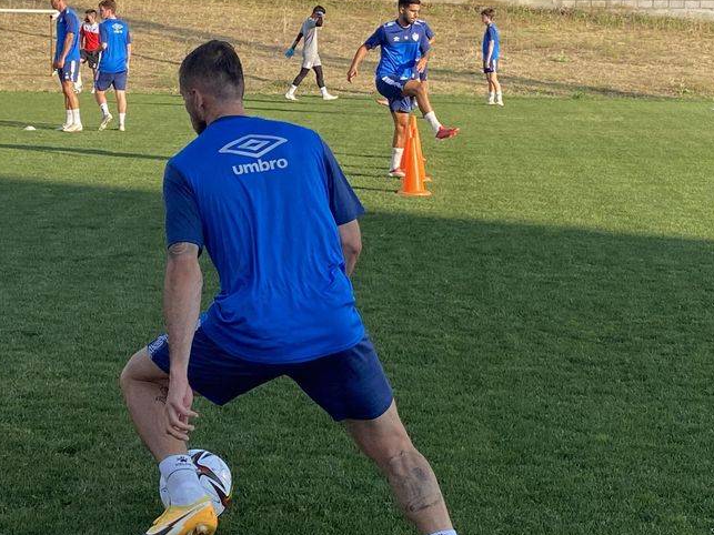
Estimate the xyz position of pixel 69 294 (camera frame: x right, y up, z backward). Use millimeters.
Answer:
(-1853, -176, -8877)

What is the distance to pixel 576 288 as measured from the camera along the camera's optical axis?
952 centimetres

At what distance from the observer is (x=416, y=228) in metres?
12.2

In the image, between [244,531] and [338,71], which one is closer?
[244,531]

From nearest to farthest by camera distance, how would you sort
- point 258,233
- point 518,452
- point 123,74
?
point 258,233 < point 518,452 < point 123,74

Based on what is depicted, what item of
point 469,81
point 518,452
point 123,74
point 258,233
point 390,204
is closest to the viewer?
point 258,233

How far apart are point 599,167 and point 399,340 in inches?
391

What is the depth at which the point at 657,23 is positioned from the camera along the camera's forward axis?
149 ft

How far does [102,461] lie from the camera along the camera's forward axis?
5515 mm

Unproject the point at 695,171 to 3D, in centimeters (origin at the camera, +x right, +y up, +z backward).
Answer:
(401, 114, -1690)

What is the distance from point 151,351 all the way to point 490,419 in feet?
7.14

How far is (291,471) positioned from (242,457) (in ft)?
0.88

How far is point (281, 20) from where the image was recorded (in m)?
43.7

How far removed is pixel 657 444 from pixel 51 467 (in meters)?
2.52

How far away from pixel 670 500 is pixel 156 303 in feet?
14.1

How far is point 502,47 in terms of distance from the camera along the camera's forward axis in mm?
40867

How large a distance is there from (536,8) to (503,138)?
2646 cm

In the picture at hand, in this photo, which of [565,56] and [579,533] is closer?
[579,533]

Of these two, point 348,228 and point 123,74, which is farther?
point 123,74

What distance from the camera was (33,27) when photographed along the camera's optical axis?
40.4 m

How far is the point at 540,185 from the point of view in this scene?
15310 mm

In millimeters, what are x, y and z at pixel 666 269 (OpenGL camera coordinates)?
(2241, -11, -10315)

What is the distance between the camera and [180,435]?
4.21 metres
